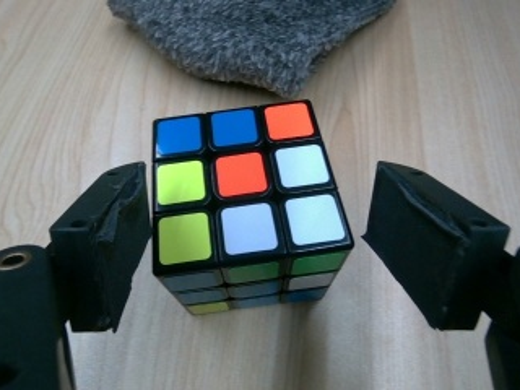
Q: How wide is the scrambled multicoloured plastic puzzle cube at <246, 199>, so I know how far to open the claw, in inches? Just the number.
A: 2.0
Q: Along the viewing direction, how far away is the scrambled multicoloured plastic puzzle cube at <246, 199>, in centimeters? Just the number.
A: 9.6
